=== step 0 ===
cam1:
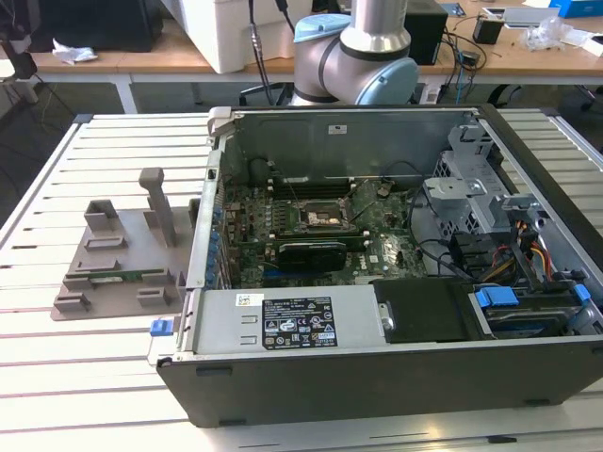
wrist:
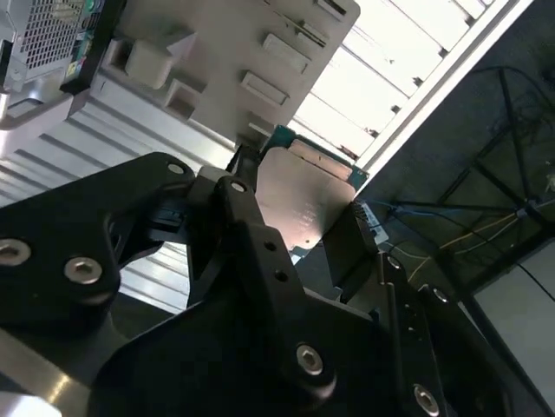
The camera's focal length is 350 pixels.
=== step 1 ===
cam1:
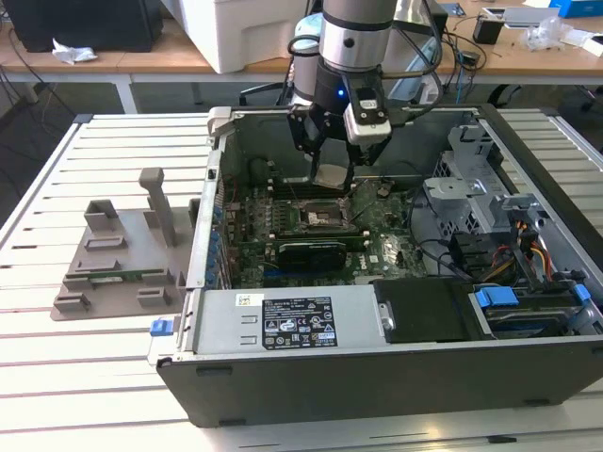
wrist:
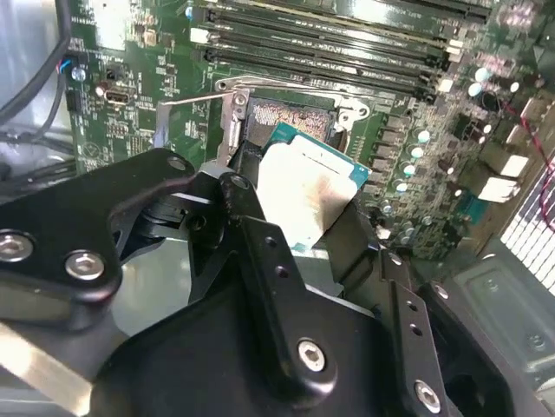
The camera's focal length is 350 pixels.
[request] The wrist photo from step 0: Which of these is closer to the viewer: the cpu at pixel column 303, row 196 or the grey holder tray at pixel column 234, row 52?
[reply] The cpu, by the look of it.
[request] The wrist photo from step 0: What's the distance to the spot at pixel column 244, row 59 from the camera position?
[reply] The camera is 15.3 in from the spot at pixel column 244, row 59.
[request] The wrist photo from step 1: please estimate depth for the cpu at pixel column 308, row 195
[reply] Around 5.9 in.
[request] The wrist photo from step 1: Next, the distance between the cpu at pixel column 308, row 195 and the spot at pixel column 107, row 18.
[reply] ~6.2 in
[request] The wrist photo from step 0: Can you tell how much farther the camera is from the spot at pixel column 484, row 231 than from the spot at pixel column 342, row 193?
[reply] By about 54.1 in.
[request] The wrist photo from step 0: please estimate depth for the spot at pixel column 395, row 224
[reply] I'd say 58.8 in.
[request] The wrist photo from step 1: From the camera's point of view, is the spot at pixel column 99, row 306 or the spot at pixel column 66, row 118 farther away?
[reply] I think the spot at pixel column 66, row 118.
